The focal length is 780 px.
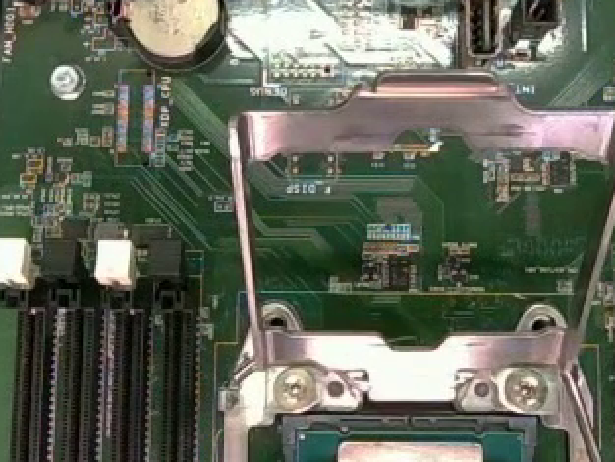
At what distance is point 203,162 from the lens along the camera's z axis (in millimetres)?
169

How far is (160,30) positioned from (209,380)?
75 mm

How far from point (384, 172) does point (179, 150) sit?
4.4 cm

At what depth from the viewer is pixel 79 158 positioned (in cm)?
17.1

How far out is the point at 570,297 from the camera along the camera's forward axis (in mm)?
161

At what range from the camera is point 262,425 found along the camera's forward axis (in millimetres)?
162

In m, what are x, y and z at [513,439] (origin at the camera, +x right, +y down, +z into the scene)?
(0.041, 0.041, 0.154)

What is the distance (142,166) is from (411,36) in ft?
0.213

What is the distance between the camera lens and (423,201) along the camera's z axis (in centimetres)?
16.5

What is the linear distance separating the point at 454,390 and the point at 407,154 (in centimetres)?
5.0

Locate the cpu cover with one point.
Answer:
(427, 126)

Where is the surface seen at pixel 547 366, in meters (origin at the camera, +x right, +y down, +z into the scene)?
(0.049, 0.027, 0.157)

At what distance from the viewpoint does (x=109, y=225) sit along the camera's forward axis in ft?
0.552

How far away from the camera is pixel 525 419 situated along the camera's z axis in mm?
155

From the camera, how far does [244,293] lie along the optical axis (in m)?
0.164
